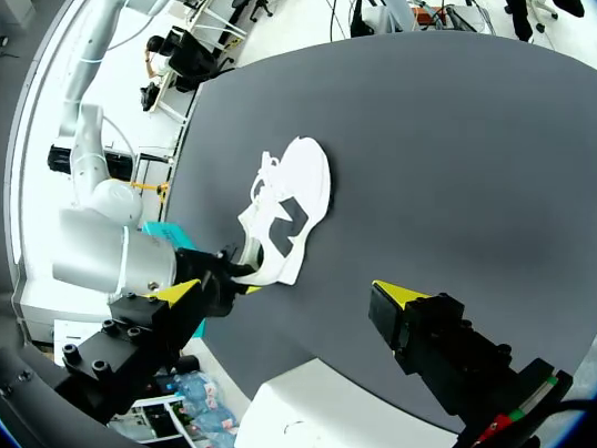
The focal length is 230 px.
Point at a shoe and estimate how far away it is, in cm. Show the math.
Location: (291, 191)
Opposite edges: (254, 285), (312, 138)
Span in pixels = √((312 − 254)² + (285 − 138)²) = 158 px
True span ≈ 30.8 cm
Depth = focal length × true span ÷ span in pixels = 230 × 30.8 ÷ 158 = 44.8 cm
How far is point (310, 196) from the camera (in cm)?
44.6
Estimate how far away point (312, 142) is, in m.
0.457
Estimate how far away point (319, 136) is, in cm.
47.0
